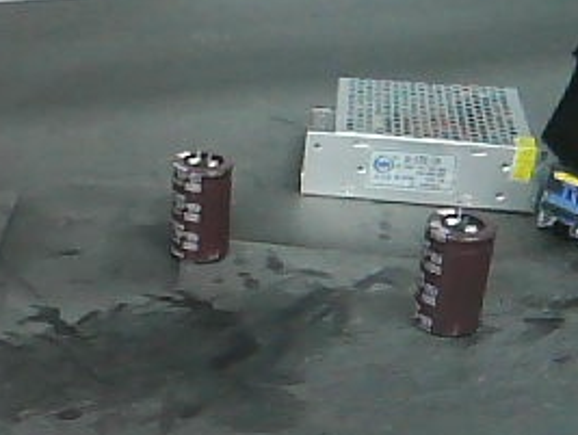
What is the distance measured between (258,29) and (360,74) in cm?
13.5

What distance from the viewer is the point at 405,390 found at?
0.456 meters

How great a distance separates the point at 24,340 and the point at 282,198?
20.6cm

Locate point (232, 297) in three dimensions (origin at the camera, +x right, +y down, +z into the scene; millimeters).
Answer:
(-27, 39, 516)

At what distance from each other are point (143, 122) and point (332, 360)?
11.90 inches

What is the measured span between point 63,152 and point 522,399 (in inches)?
13.21

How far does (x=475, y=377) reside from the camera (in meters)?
0.469

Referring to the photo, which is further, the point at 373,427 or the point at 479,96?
the point at 479,96

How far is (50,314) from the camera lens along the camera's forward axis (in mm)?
488

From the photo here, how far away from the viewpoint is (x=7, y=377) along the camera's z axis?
43.9 cm

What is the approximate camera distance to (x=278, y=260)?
0.553m

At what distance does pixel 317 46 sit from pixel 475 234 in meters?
0.441

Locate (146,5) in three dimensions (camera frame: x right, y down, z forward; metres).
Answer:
(-0.131, -0.195, 0.983)

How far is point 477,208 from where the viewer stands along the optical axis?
0.624 m

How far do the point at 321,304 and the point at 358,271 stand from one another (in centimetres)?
4.1

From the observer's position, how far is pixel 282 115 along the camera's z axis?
74.5cm

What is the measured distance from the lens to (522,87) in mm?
828

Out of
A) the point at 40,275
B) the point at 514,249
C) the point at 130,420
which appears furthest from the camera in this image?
the point at 514,249

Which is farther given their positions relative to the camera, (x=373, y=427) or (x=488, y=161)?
(x=488, y=161)

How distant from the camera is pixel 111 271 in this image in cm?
53.0

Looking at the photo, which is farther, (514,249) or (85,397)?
(514,249)

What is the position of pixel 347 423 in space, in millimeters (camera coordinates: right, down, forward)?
(23, 82, 431)

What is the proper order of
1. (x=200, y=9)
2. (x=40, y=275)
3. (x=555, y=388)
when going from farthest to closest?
1. (x=200, y=9)
2. (x=40, y=275)
3. (x=555, y=388)
